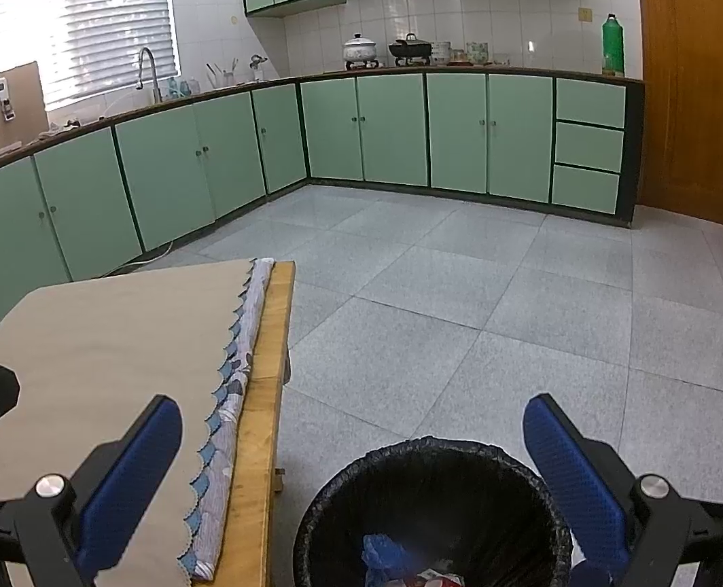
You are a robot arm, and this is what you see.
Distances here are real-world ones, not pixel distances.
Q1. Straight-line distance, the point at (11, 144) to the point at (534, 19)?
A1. ~2.91 meters

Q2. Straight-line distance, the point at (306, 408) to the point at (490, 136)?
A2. ~1.71 meters

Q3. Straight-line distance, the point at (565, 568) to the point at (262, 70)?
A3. ~3.32 meters

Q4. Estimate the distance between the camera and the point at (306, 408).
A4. ~1.05 meters

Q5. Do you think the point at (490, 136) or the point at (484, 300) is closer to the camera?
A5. The point at (484, 300)

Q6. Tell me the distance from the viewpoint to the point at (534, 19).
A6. ~1.96 meters

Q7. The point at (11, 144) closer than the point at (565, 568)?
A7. No

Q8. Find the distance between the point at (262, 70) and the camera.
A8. ~2.80 meters

